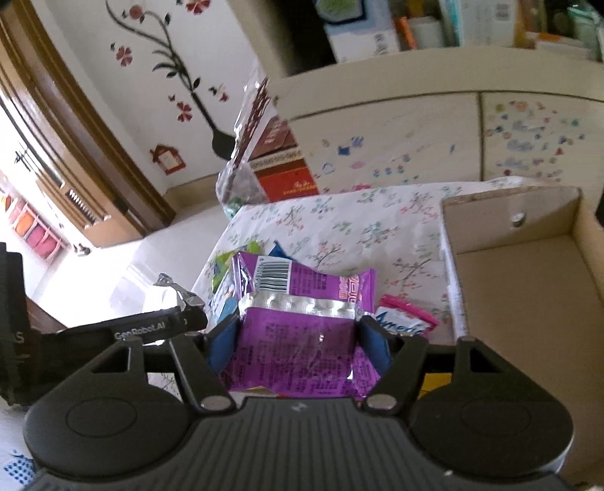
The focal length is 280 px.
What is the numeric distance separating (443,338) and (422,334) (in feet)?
0.076

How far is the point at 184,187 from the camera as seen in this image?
1.195 metres

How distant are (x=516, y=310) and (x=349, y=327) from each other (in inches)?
8.34

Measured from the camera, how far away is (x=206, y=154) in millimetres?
1037

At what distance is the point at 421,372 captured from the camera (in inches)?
2.77

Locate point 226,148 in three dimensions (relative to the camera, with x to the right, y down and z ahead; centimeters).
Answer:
(-27.2, -39.8, 99.0)

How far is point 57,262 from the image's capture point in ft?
6.613

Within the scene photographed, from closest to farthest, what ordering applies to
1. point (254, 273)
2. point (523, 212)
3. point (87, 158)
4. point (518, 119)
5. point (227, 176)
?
point (254, 273) < point (523, 212) < point (518, 119) < point (227, 176) < point (87, 158)

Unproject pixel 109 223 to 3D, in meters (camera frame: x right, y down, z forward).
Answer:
(-1.012, -0.167, 1.258)

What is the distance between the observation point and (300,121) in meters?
0.355

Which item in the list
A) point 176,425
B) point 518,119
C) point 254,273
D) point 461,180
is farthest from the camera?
point 461,180

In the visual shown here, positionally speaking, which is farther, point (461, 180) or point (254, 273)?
point (461, 180)

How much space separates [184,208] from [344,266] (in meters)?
1.152

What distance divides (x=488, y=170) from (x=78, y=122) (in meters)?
1.331

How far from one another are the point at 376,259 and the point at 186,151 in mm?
997

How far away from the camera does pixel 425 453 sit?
0.126 ft

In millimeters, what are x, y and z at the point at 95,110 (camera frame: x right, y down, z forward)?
(-843, -596, 828)

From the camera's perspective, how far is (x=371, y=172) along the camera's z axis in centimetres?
39.1

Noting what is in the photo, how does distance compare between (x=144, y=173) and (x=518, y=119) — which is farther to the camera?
(x=144, y=173)

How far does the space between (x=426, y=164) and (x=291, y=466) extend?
39.5cm

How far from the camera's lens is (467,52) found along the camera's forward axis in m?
0.213

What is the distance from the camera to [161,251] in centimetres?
113.4

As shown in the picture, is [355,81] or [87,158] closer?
[355,81]
